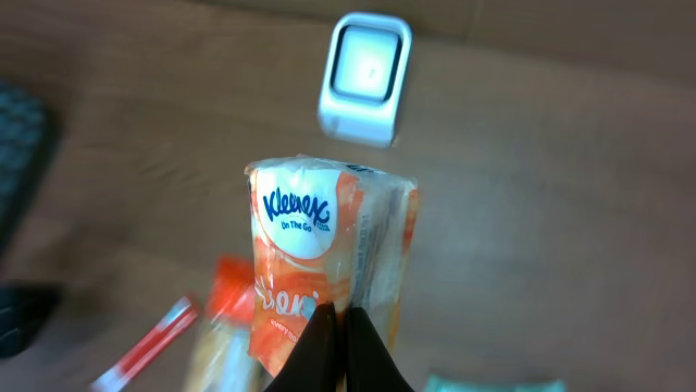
Operator: Is the spot at (631, 120) further away from the camera than the spot at (282, 25)? Reply YES or NO.
Robot: NO
Operator: The spot at (451, 172) and the spot at (27, 90): which of them is farther from the lens?
Robot: the spot at (27, 90)
Operator: How far off is the spot at (96, 171) from the spot at (451, 172), in centimetres?
Robot: 49.6 centimeters
Operator: Now find how far the spot at (27, 90) is from the spot at (282, 25). Answer in centimetres.
Robot: 42.8 centimeters
Operator: i need the depth for the spot at (79, 351)
Answer in centimetres.
Robot: 45.4 centimeters
Operator: Report the depth value at the spot at (238, 246). Answer in centimetres.
Robot: 44.8 centimeters
